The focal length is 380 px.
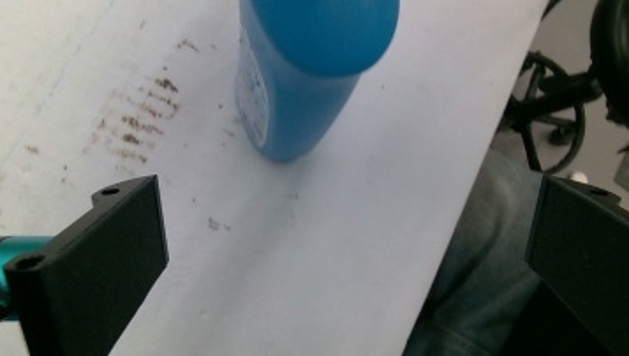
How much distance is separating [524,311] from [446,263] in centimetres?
8.3

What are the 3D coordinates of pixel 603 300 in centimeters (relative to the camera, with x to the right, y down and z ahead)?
(5.8, 2.5, 7.6)

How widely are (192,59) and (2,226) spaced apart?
0.163 m

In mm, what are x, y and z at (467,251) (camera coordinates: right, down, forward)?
(156, 75, 389)

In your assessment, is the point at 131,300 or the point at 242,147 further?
the point at 242,147

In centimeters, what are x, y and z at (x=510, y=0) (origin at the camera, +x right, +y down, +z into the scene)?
(16.8, -15.2, 32.8)

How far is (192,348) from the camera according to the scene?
248 mm

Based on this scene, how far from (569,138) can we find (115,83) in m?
1.204

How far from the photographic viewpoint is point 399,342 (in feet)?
0.905

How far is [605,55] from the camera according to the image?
0.550 meters

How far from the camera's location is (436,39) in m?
0.311

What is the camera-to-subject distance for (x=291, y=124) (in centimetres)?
18.9

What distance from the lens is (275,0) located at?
11.7 cm

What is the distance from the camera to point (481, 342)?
14.93 inches

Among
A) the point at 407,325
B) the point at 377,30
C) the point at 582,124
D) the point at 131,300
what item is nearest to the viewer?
the point at 131,300

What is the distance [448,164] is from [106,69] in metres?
0.259

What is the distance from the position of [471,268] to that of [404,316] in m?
0.146

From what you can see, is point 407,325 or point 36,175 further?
point 407,325

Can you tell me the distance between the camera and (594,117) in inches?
46.48

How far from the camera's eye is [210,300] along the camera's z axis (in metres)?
0.254

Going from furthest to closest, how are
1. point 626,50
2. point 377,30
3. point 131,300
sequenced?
point 626,50
point 377,30
point 131,300

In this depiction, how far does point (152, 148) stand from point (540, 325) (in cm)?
36.4

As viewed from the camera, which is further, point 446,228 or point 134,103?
point 446,228
